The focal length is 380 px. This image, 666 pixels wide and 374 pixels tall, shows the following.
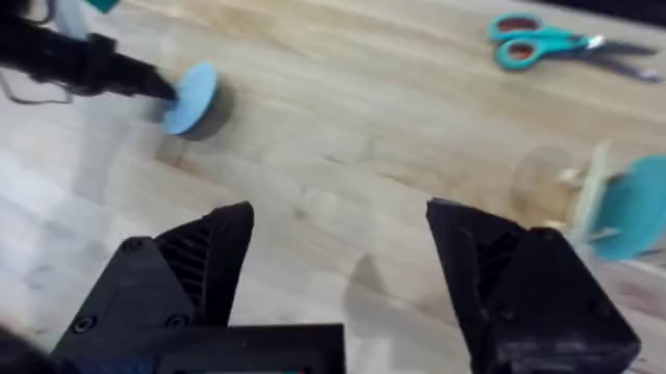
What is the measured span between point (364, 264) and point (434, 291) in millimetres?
86

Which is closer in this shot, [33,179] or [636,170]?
[636,170]

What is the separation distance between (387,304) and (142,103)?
0.463m

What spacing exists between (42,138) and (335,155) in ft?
1.526

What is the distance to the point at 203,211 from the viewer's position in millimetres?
514

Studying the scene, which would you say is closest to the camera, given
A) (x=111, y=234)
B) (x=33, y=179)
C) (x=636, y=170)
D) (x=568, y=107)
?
(x=636, y=170)

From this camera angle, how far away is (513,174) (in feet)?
1.518

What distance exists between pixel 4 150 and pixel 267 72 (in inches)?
17.13

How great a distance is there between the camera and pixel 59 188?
1.839 feet

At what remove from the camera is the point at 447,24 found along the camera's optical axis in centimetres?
54.1

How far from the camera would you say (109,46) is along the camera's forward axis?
455mm

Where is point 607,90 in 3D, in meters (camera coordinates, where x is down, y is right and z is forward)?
(-0.114, 0.338, 0.477)

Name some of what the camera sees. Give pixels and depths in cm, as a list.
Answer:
- plate [193, 97]: 53.9 cm

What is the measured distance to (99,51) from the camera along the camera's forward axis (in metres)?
0.446

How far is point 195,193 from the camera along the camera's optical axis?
0.523 meters

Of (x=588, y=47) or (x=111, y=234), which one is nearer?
(x=588, y=47)

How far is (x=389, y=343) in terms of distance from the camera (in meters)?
0.431

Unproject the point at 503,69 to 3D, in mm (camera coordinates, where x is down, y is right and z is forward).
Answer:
(-150, 220, 507)
